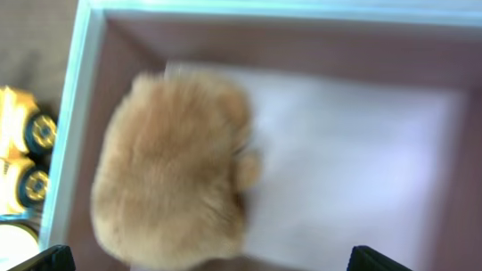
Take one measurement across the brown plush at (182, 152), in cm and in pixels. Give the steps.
Physical span ≈ 10.1 cm
Endpoints: (155, 269), (201, 72)
Apparent span = √((201 - 155)² + (269 - 72)²) = 202 px
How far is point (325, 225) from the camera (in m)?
0.19
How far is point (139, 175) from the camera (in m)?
0.13
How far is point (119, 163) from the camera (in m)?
0.13
